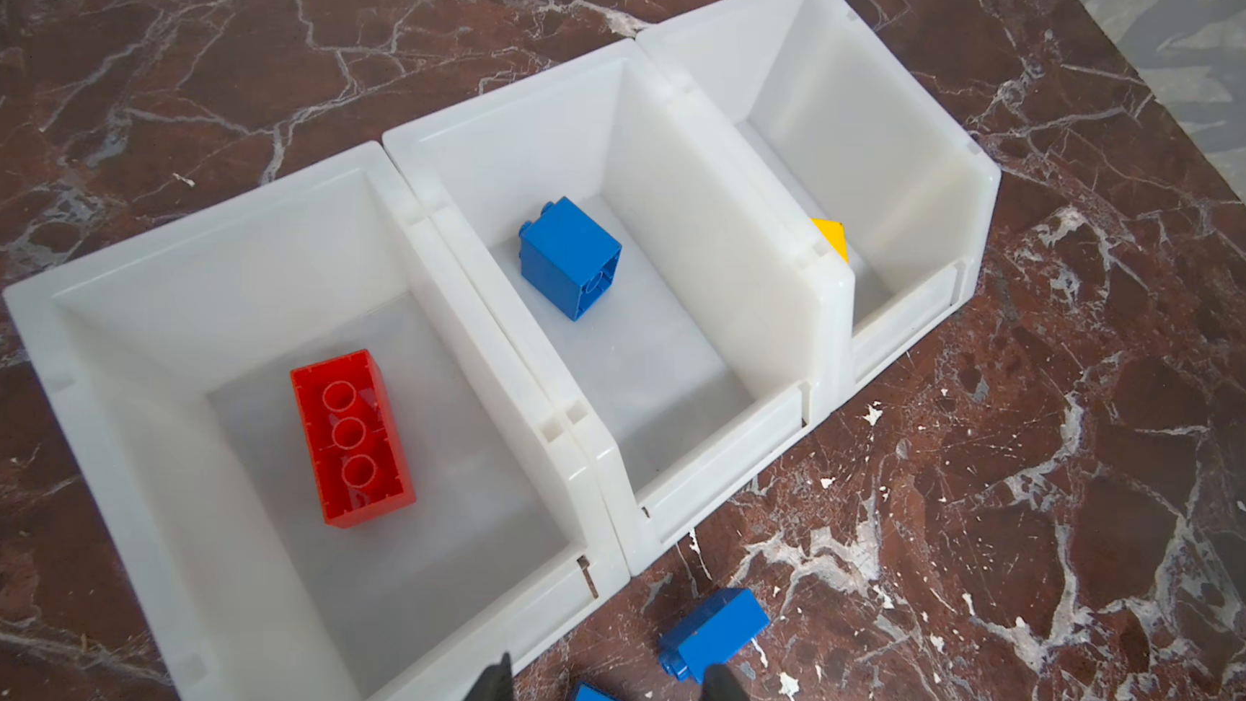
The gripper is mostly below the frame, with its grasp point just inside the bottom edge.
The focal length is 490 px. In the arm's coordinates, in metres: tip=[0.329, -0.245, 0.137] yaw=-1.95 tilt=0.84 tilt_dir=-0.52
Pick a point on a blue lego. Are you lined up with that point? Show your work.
Blue lego: pixel (727, 620)
Spot straight below the gripper: (556, 649)
Gap right in the image ≈ 0.066 m
Gap up in the image ≈ 0.011 m
Image right, in the arm's axes = (cos(yaw), sin(yaw)) = (cos(-1.95), sin(-1.95)) = (-0.370, -0.929)
Image up, in the arm's axes = (-sin(yaw), cos(yaw)) = (0.929, -0.370)
Move = gap right × image right + gap up × image up = 0.066 × (-0.370, -0.929) + 0.011 × (0.929, -0.370) = (-0.014, -0.065) m
Target = tip + move = (0.329, -0.245) + (-0.014, -0.065) = (0.315, -0.310) m
Distance to move = √((-0.014)² + (-0.065)²) = 0.066 m
Lined up (within 0.02 m)? 0.066 ≥ 0.02, so no
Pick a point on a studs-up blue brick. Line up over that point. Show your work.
Studs-up blue brick: pixel (568, 253)
Spot straight below the gripper: (556, 649)
Gap right in the image ≈ -0.002 m
Gap up in the image ≈ 0.164 m
Image right, in the arm's axes = (cos(yaw), sin(yaw)) = (cos(-1.95), sin(-1.95)) = (-0.370, -0.929)
Image up, in the arm's axes = (-sin(yaw), cos(yaw)) = (0.929, -0.370)
Move = gap right × image right + gap up × image up = -0.002 × (-0.370, -0.929) + 0.164 × (0.929, -0.370) = (0.153, -0.059) m
Target = tip + move = (0.329, -0.245) + (0.153, -0.059) = (0.482, -0.304) m
Distance to move = √(0.153² + (-0.059)²) = 0.164 m
Lined up to begin with (within 0.02 m)? 0.164 ≥ 0.02, so no
